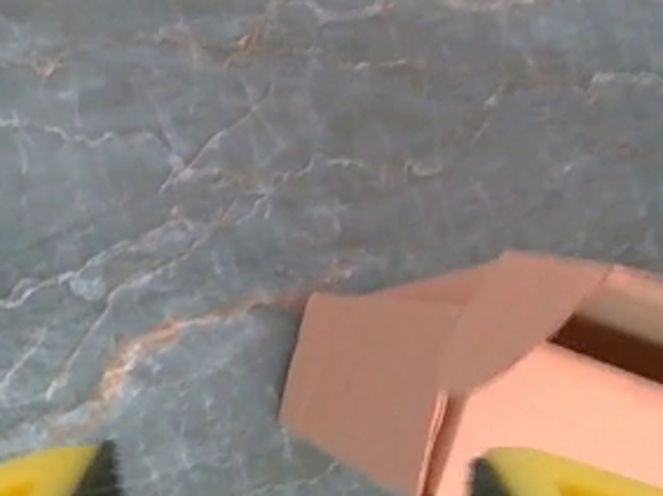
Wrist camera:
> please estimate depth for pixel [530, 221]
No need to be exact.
0.34 meters
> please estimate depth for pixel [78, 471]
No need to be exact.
0.08 meters
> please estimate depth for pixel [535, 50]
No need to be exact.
0.36 meters
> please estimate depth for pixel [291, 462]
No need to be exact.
0.28 meters
